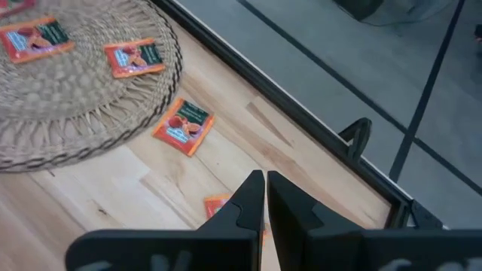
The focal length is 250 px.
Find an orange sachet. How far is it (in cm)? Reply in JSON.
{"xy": [35, 38], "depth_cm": 34.2}
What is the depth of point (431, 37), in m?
2.754
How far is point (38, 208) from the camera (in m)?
0.268
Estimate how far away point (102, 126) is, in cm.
32.2
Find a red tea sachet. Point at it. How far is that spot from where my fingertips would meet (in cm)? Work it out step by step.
Where the fingertips would meet: pixel (267, 179), depth ≈ 10.9 cm
Red tea sachet: pixel (186, 123), depth ≈ 36.4 cm
Forward = object depth − fingertip depth = 36.4 − 10.9 = 25.5 cm
Right of the fingertips ≈ -9.6 cm
Down from the fingertips ≈ -4.0 cm
Total distance = √(forward² + right² + down²) = √(25.5² + (-9.6)² + (-4.0)²) = 27.5 cm
